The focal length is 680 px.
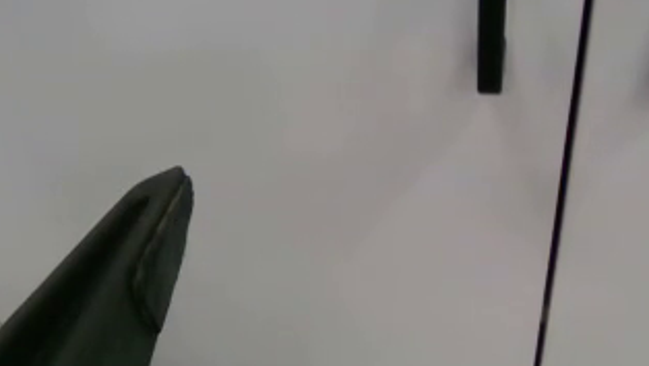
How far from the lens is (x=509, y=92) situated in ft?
1.002

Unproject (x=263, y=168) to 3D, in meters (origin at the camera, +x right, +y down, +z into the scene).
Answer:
(-0.032, -0.007, 0.376)

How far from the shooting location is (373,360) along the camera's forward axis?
43.9 cm

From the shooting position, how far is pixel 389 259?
385 mm

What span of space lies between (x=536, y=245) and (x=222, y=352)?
0.781 feet

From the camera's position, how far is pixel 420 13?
0.298 meters

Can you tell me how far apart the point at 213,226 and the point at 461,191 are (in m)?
0.153

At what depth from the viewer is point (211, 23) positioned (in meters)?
0.340

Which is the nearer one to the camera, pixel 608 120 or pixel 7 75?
pixel 608 120

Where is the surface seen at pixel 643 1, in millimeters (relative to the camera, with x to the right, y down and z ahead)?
(131, -75, 267)

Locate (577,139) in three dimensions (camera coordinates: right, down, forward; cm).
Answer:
(12.0, -2.0, 31.0)

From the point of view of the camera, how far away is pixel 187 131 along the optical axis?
14.99 inches

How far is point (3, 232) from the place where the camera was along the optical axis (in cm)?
46.7

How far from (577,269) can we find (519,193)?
0.059 m

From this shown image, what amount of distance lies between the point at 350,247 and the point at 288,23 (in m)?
0.131

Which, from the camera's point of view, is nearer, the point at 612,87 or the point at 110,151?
the point at 612,87

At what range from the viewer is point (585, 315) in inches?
14.48

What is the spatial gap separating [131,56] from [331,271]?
160 millimetres

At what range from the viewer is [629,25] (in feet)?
0.897

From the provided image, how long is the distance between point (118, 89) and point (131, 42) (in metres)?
0.031
